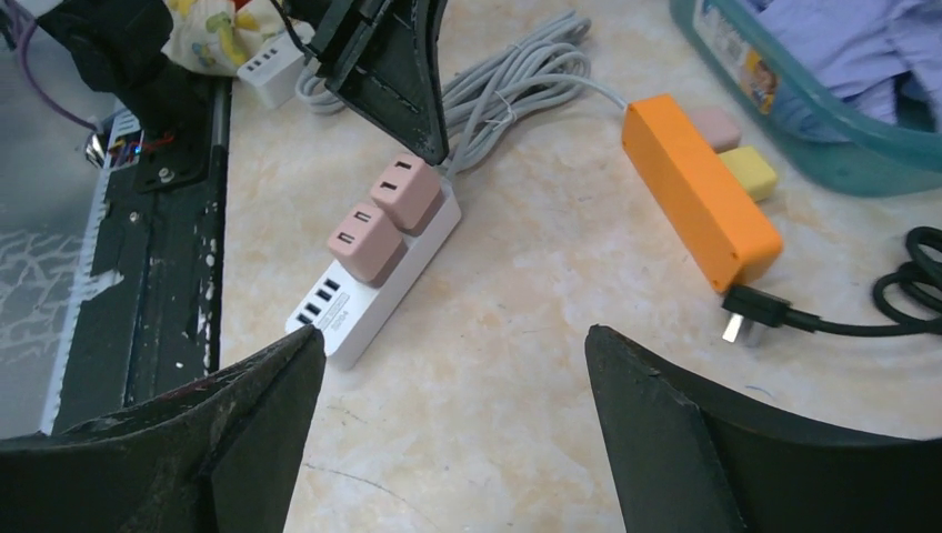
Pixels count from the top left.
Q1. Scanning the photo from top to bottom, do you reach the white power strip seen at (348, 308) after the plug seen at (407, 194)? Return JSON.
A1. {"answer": "yes"}

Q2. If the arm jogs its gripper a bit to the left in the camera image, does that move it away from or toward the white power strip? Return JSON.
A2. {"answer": "toward"}

